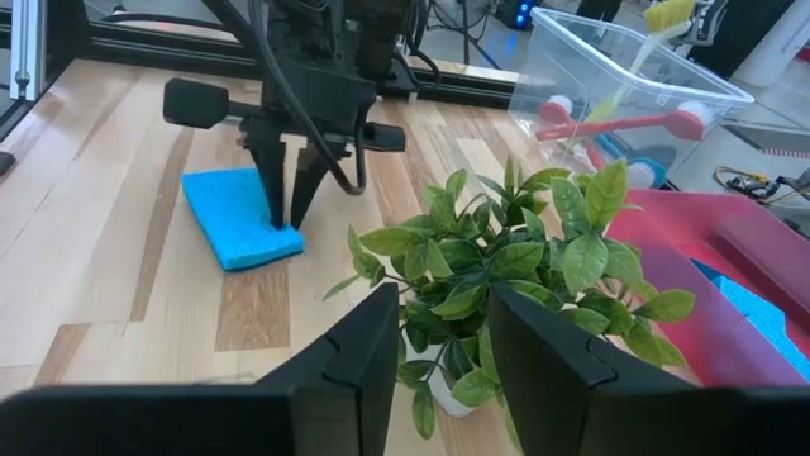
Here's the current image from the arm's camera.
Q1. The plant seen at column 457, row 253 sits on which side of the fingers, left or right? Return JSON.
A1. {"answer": "right"}

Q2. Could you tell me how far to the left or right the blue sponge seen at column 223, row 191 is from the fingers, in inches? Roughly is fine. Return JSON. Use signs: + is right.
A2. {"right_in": -7}

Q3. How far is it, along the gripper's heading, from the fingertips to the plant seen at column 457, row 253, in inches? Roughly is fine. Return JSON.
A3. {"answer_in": 3}

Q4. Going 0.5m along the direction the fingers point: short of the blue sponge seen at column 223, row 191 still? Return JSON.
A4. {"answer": false}

